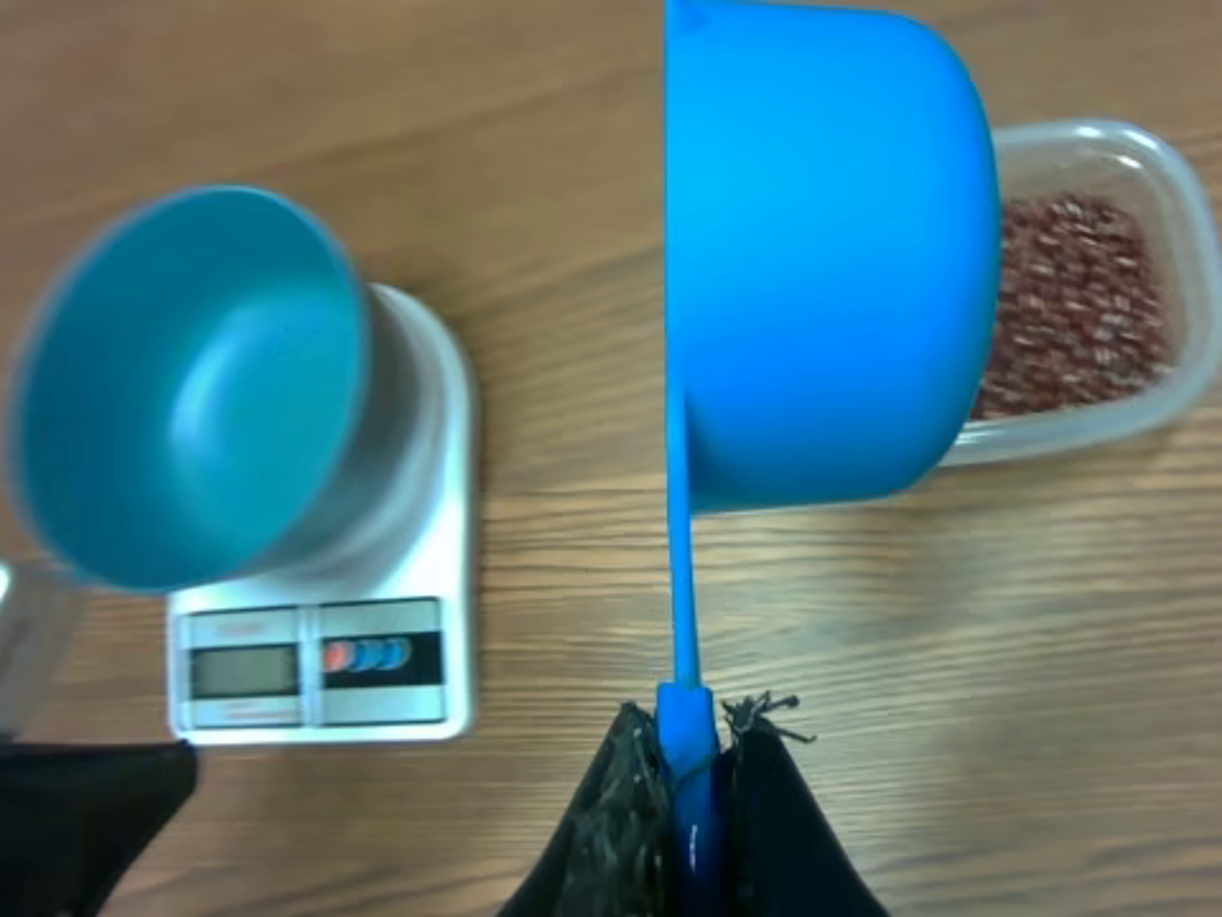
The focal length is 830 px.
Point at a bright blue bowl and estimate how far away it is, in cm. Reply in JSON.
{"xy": [192, 385], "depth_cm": 39.1}
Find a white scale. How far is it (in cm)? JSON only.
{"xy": [322, 653], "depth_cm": 37.8}
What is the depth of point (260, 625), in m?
0.387
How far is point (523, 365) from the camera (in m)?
0.407
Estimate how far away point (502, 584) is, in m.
0.386
